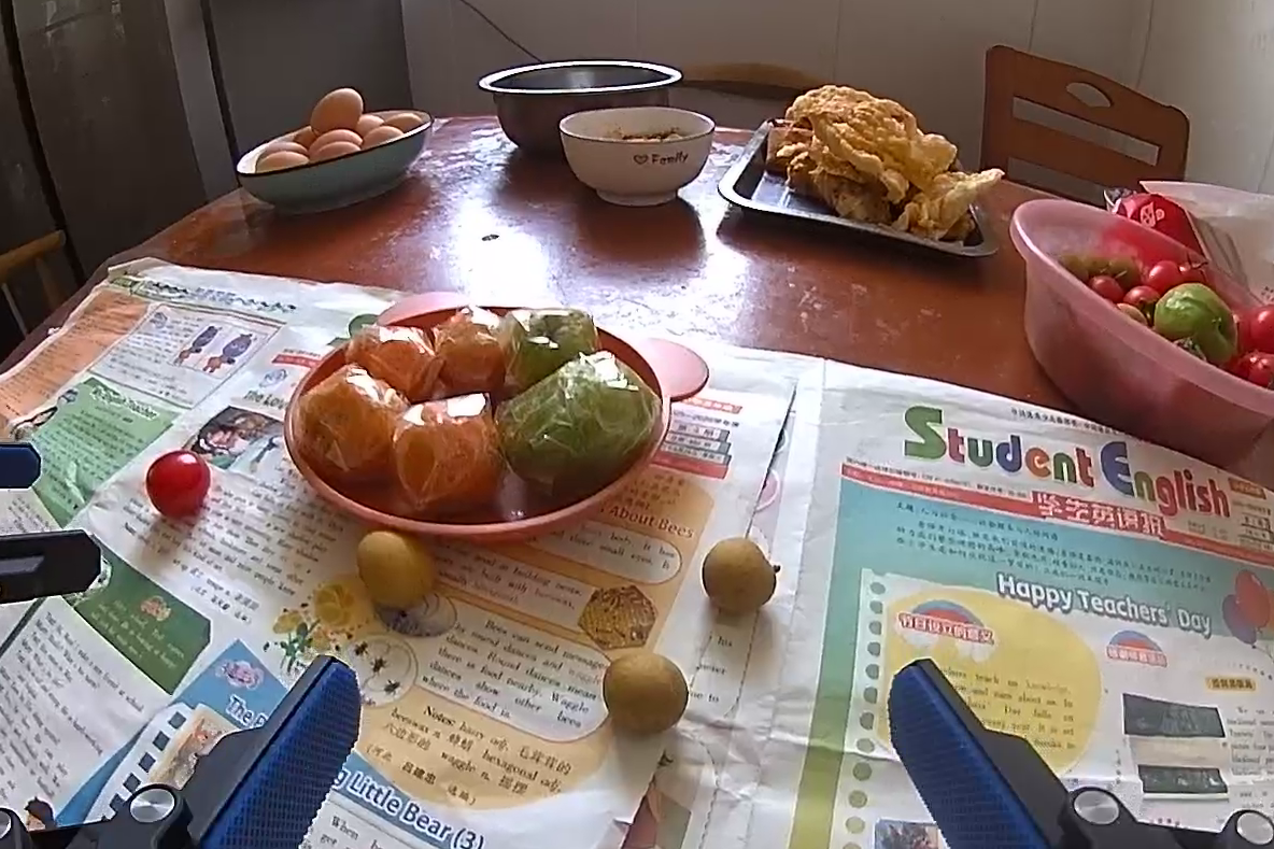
Is the small brown round fruit at pixel <645, 695> wider than 1 centimetre across? True or false? Answer: true
Thinking about the white bowl at pixel <633, 170>, would the small brown round fruit at pixel <645, 695> need to go farther away from the camera or closer to the camera to end up in the same spot? Answer: farther
Moving the white bowl at pixel <633, 170> toward the small brown round fruit at pixel <645, 695>: up or down, as seen in the picture? Answer: down
Image-space vertical direction needed to move the small brown round fruit at pixel <645, 695> onto the metal bowl at pixel <532, 98>: up or down? Answer: up
